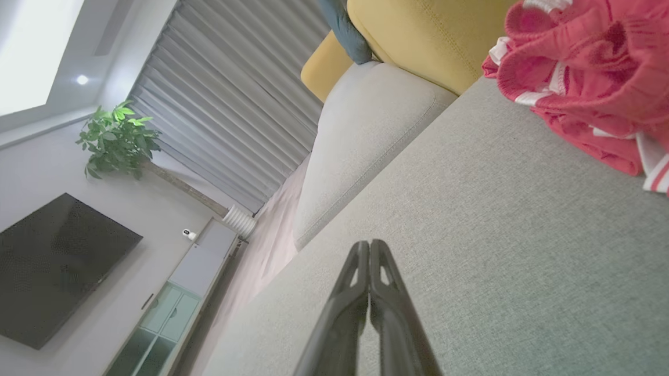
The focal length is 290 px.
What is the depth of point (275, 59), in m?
3.311
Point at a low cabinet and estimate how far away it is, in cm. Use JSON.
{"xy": [163, 320], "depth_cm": 210.8}
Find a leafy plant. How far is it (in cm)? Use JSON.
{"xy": [114, 140], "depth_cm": 280.0}
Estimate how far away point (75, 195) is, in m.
2.526
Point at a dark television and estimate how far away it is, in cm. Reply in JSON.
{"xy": [53, 268], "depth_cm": 199.9}
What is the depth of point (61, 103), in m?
2.845
